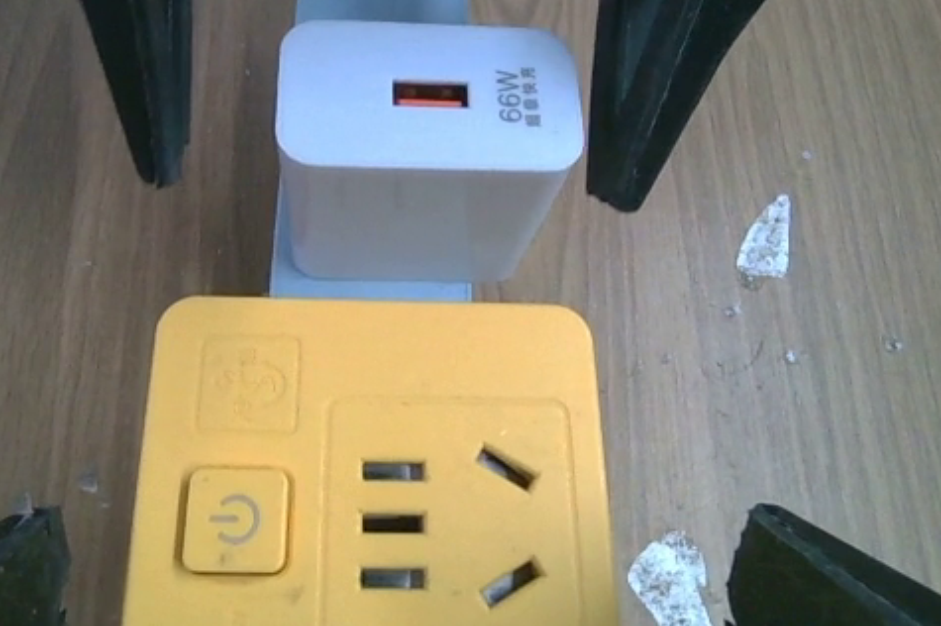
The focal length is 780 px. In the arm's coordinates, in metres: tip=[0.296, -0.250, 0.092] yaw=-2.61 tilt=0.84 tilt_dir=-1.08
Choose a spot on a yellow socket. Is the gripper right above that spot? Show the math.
Yellow socket: at (373, 512)
Spot straight below the gripper: (395, 560)
Offset right in the picture ≈ -0.003 m
Offset up in the picture ≈ 0.006 m
Picture right, in the arm's axes = (cos(yaw), sin(yaw)) = (cos(-2.61), sin(-2.61)) = (-0.862, -0.507)
Picture up, in the arm's axes = (-sin(yaw), cos(yaw)) = (0.507, -0.862)
Move = offset right · picture right + offset up · picture up = -0.003 · (-0.862, -0.507) + 0.006 · (0.507, -0.862) = (0.006, -0.004) m
New position = tip + move = (0.296, -0.250) + (0.006, -0.004) = (0.302, -0.254) m
Length of the move = √(0.006² + (-0.004)²) = 0.007 m
Lined up (within 0.02 m)? 0.007 < 0.02, so yes
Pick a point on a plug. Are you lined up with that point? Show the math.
Plug: at (428, 145)
Spot straight below the gripper: (395, 560)
Offset right in the picture ≈ 0.007 m
Offset up in the picture ≈ 0.063 m
Picture right, in the arm's axes = (cos(yaw), sin(yaw)) = (cos(-2.61), sin(-2.61)) = (-0.862, -0.507)
Picture up, in the arm's axes = (-sin(yaw), cos(yaw)) = (0.507, -0.862)
Move = offset right · picture right + offset up · picture up = 0.007 · (-0.862, -0.507) + 0.063 · (0.507, -0.862) = (0.026, -0.058) m
New position = tip + move = (0.296, -0.250) + (0.026, -0.058) = (0.322, -0.308) m
Length of the move = √(0.026² + (-0.058)²) = 0.064 m
Lined up (within 0.02 m)? 0.064 ≥ 0.02, so no
